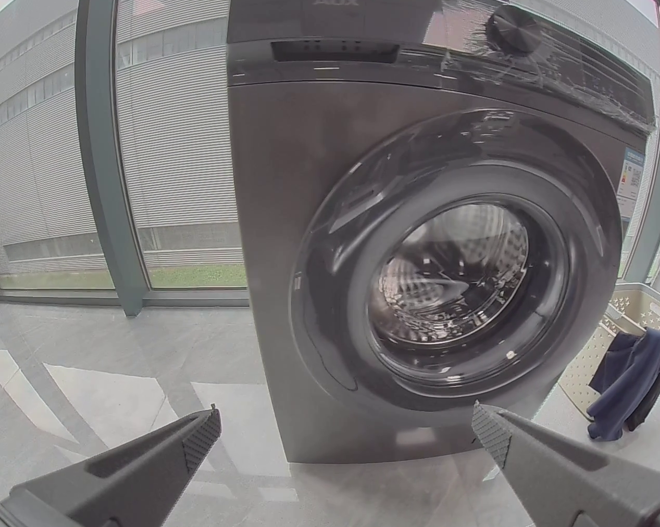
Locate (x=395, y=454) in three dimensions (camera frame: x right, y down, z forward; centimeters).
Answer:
(14.3, 42.5, 50.9)

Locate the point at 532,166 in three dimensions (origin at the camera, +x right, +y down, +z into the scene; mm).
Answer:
(228, -113, 252)

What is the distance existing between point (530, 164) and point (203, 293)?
1237 mm

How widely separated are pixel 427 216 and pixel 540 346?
0.299 metres

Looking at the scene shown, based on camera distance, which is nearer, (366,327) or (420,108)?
(420,108)

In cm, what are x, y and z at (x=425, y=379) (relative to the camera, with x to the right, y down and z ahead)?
(15.5, 18.8, 40.1)

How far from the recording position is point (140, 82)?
814 millimetres

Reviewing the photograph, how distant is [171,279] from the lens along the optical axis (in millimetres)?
1171

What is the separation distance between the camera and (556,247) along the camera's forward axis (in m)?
0.304

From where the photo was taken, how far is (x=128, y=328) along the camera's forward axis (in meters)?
0.992

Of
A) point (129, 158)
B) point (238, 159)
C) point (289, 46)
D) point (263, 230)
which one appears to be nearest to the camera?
point (289, 46)

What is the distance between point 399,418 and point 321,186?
0.407m

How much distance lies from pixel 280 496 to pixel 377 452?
0.773ft

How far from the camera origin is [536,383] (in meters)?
0.362

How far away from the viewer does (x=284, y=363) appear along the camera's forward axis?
384mm

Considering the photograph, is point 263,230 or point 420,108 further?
point 263,230

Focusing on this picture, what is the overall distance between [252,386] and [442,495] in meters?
0.591

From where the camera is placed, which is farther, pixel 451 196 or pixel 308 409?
pixel 308 409

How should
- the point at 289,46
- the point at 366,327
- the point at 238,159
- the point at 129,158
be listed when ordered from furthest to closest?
1. the point at 129,158
2. the point at 366,327
3. the point at 238,159
4. the point at 289,46

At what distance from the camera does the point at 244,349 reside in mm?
911

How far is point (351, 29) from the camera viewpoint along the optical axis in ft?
0.666

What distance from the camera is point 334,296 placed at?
30.7 centimetres

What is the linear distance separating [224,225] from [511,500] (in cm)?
127.7
